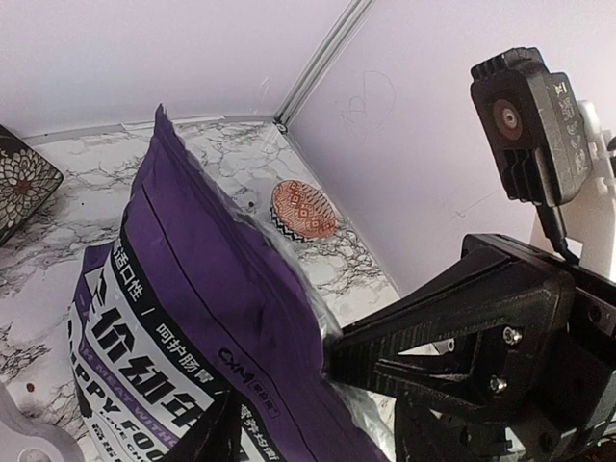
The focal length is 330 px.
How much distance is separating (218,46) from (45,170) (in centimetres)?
35.7

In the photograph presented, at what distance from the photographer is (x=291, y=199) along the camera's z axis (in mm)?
549

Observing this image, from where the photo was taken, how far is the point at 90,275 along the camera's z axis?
0.166m

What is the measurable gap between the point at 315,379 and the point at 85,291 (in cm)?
15.3

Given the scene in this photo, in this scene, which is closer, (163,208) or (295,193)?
(163,208)

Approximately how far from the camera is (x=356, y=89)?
64.1cm

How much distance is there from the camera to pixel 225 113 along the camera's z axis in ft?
2.171

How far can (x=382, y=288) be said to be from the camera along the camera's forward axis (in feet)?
1.981

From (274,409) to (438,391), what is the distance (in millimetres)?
73

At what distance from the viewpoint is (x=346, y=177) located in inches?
27.97

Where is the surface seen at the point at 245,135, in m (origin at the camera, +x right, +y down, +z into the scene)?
(-0.142, -0.213, 0.646)

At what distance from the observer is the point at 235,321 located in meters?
0.132

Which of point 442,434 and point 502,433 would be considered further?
point 502,433

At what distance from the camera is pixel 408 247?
64.8cm

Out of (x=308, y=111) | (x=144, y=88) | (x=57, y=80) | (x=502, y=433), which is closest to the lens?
(x=502, y=433)

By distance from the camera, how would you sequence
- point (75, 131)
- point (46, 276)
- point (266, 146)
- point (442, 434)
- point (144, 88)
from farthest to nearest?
point (266, 146), point (144, 88), point (75, 131), point (46, 276), point (442, 434)

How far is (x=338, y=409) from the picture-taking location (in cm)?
10.7

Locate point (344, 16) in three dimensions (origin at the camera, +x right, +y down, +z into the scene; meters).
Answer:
(0.064, -0.468, 0.581)

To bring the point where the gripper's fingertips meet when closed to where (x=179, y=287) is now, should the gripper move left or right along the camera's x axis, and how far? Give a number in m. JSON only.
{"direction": "left", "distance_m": 0.062}

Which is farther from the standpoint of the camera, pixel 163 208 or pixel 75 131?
pixel 75 131

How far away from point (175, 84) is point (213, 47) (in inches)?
3.75

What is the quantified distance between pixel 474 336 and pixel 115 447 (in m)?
0.246

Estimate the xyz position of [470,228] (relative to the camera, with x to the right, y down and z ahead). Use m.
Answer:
(0.288, -0.016, 0.553)

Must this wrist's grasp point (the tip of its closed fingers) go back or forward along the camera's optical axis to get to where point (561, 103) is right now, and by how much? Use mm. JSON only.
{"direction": "back", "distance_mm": 18}

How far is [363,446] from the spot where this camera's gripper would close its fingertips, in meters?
0.030

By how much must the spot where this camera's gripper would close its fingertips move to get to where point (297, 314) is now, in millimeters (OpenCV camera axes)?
(-7, -26, 21)

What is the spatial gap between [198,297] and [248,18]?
0.543 meters
